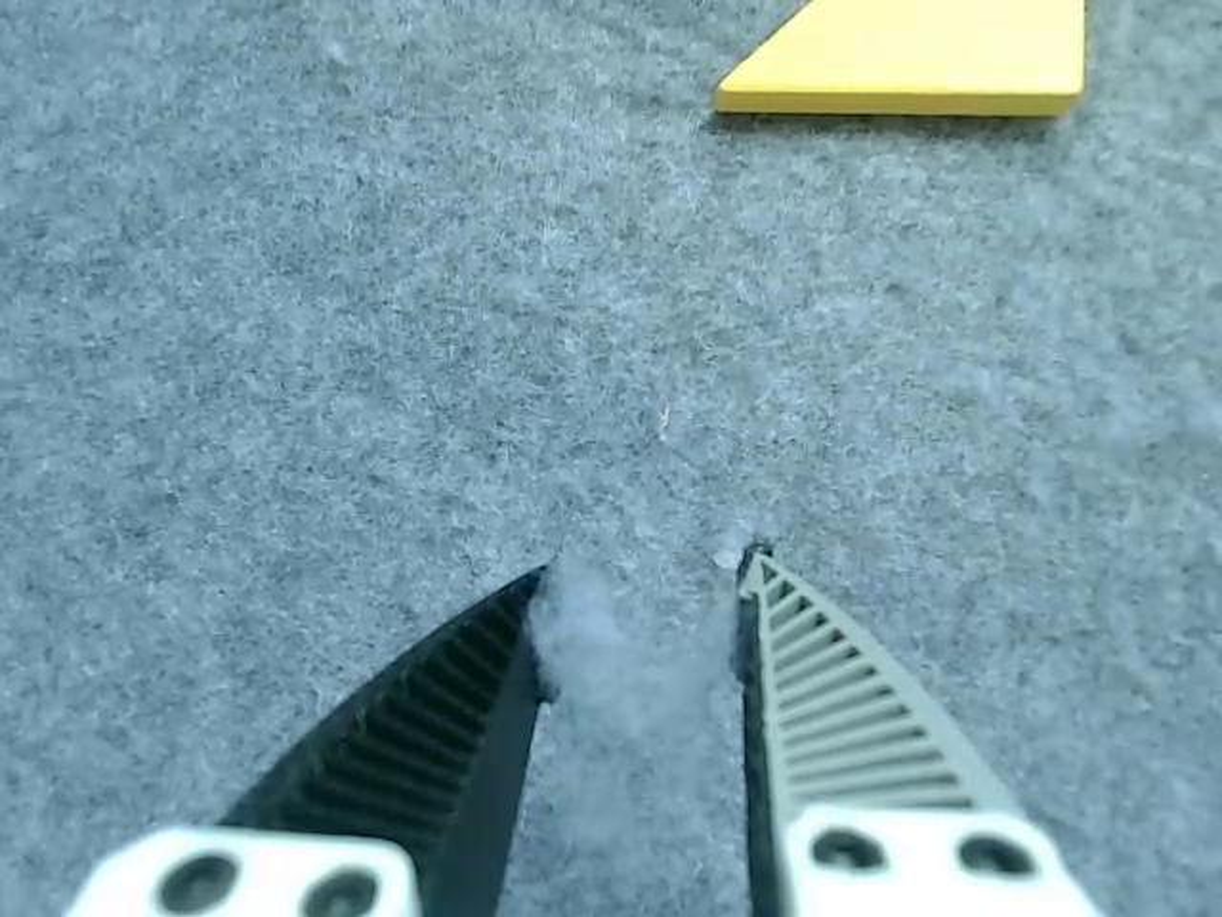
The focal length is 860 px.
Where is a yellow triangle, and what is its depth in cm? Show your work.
Location: (917, 58)
Endpoints: (745, 59), (1085, 59)
Size in pixels = 1085 − 745 = 340 px
True size ≈ 6.2 cm
Distance from the camera = focal length × true size / size in pixels = 860 × 6.2 / 340 = 15.7 cm
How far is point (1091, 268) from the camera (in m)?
0.165
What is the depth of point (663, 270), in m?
0.174
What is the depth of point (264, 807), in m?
0.082
